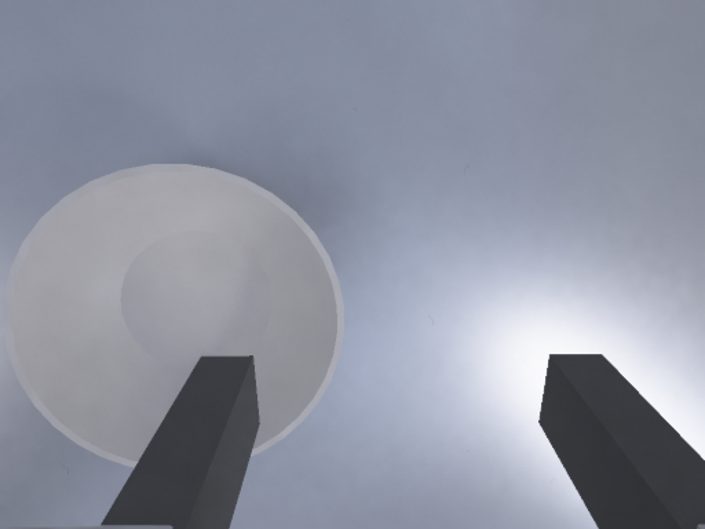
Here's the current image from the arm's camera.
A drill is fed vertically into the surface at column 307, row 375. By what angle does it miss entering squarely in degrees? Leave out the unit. 63
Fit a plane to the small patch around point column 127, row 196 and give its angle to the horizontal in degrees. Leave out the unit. 60
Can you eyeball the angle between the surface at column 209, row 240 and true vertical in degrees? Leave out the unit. 85
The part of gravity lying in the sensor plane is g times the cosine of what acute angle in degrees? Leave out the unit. 74
